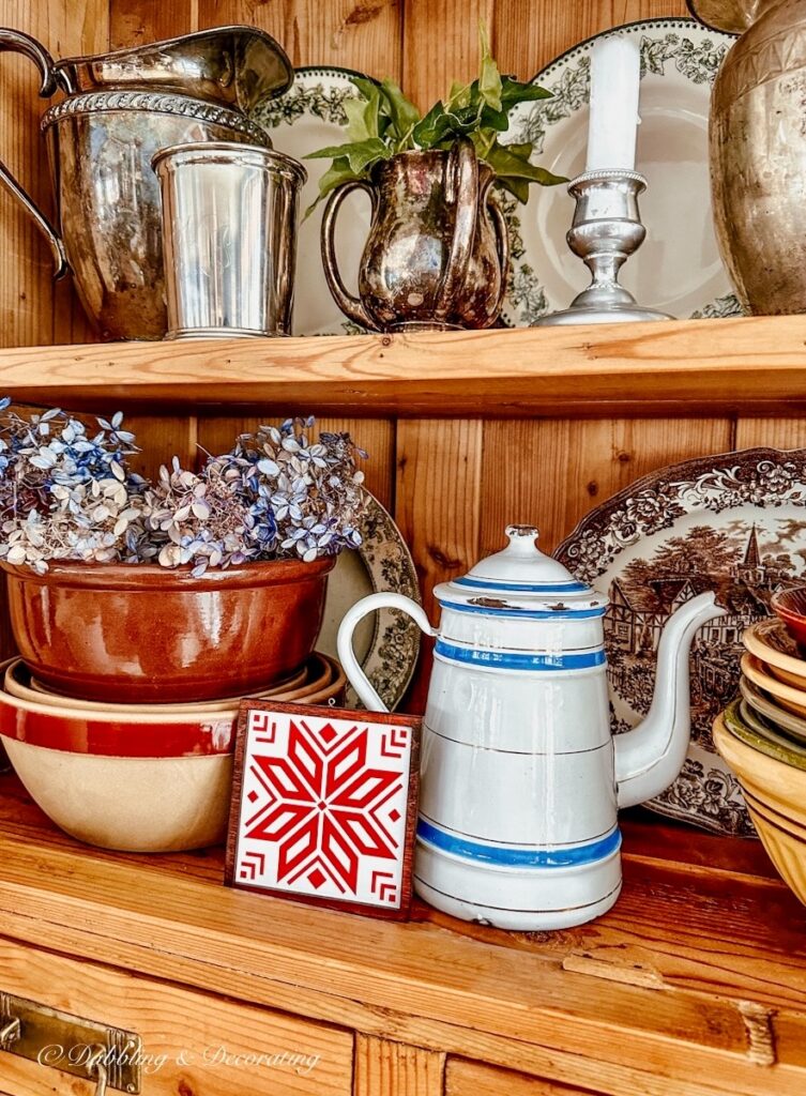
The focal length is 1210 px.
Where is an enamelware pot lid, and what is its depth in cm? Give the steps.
Pixel: (522, 582)
Endpoints: (441, 584), (606, 597)
Span in pixels = sqrt((606 - 441)^2 + (597 - 584)^2) = 166 px
Actual span: about 10.3 cm
Depth = focal length * actual span / span in pixels = 1210 * 10.3 / 166 = 75.1 cm
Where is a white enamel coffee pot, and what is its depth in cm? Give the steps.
Pixel: (529, 739)
Endpoints: (529, 926), (532, 529)
Span in pixels = sqrt((532 - 529)^2 + (926 - 529)^2) = 397 px
Actual span: about 24.5 cm
Depth = focal length * actual span / span in pixels = 1210 * 24.5 / 397 = 74.7 cm
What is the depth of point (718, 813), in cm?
87.5
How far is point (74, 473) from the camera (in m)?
0.780
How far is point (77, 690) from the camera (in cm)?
81.6
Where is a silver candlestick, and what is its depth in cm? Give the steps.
Pixel: (606, 246)
Endpoints: (599, 322), (610, 169)
Span in pixels = sqrt((610 - 599)^2 + (322 - 169)^2) = 153 px
Actual span: about 9.5 cm
Depth = focal length * actual span / span in pixels = 1210 * 9.5 / 153 = 75.1 cm
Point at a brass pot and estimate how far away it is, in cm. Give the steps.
Pixel: (424, 244)
Endpoints: (392, 328), (466, 141)
Span in pixels = sqrt((466 - 392)^2 + (328 - 141)^2) = 201 px
Actual span: about 13.0 cm
Depth = focal length * actual span / span in pixels = 1210 * 13.0 / 201 = 78.3 cm
